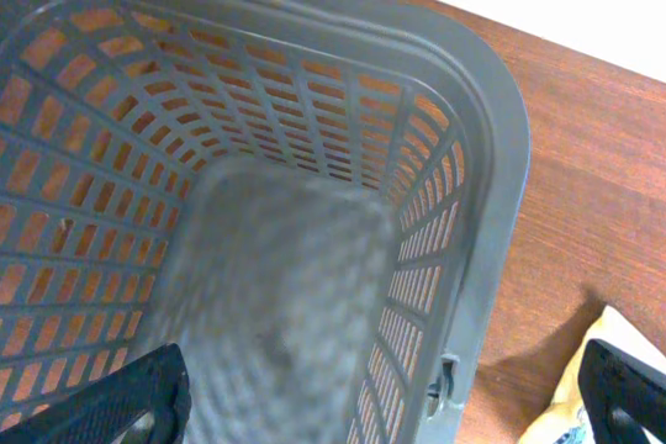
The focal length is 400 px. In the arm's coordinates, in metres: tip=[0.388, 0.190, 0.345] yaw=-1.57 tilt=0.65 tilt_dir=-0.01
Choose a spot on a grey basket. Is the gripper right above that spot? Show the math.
Grey basket: pixel (333, 116)
Spot straight below the gripper: (380, 316)
Gap right in the image ≈ -0.036 m
Gap up in the image ≈ 0.145 m
Image right, in the arm's axes = (cos(yaw), sin(yaw)) = (cos(-1.57), sin(-1.57)) = (0.001, -1.000)
Image up, in the arm's axes = (-sin(yaw), cos(yaw)) = (1.000, 0.001)
Move = gap right · image right + gap up · image up = -0.036 · (0.001, -1.000) + 0.145 · (1.000, 0.001) = (0.145, 0.036) m
Target = tip + move = (0.388, 0.190) + (0.145, 0.036) = (0.533, 0.226) m
Length of the move = √(0.145² + 0.036²) = 0.149 m
Lined up (within 0.02 m)? 0.149 ≥ 0.02, so no
